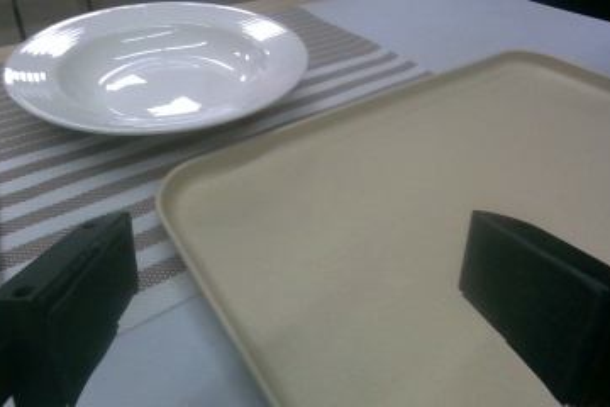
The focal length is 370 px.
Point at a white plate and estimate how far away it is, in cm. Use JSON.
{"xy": [153, 68], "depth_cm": 30.7}
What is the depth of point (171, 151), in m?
0.238
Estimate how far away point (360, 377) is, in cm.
14.5
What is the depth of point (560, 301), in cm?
6.5
